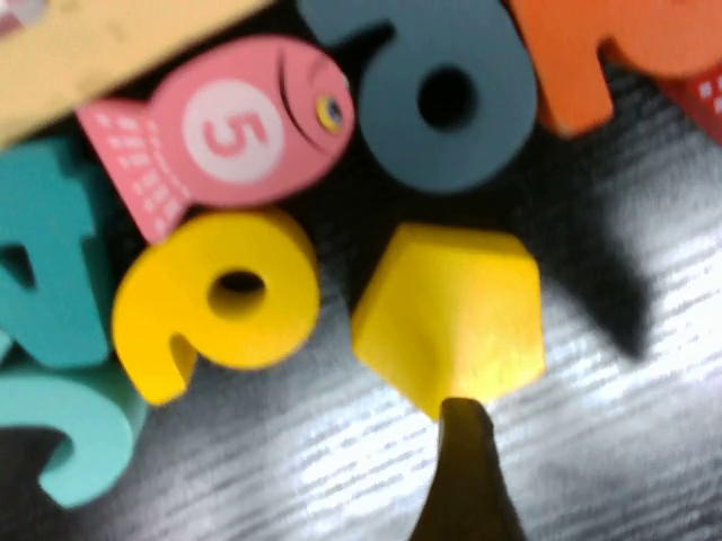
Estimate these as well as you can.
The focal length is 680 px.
1. Depth estimate for the spot at (311, 269), please. Answer in inches. Return JSON.
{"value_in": 4.6}
2. How far away does the spot at (212, 121) sit from the point where this was shot in inches? Return JSON.
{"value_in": 4.2}
3. How far does the camera sit from the spot at (670, 79) in inches? Return JSON.
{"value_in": 4.5}
4. I need to know if the spot at (376, 131) is closer than 9.7 inches to the camera. Return JSON.
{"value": true}
5. Please tell me the depth of the spot at (237, 156) as seen from the camera. Answer in inches. Return JSON.
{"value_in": 4.3}
6. I'd like the distance from the camera to the spot at (618, 131). Answer in inches. Return JSON.
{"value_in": 4.9}
